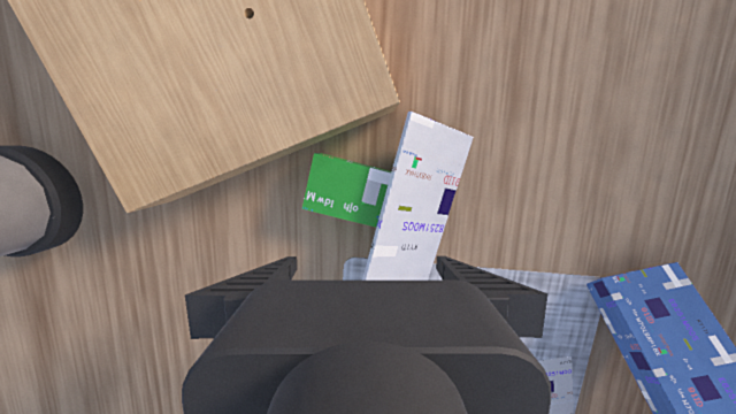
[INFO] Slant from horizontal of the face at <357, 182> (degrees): 0
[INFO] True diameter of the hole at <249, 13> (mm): 6
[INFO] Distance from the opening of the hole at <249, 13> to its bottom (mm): 8
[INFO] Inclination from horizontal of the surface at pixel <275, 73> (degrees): 0
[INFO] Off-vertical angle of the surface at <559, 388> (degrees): 90
